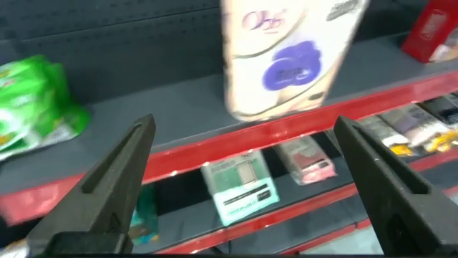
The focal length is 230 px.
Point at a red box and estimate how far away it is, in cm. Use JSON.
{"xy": [429, 29], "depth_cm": 41.5}
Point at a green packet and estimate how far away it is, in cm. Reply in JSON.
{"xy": [36, 107], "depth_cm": 27.6}
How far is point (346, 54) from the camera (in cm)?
44.2
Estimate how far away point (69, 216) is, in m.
0.07
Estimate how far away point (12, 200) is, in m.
0.29
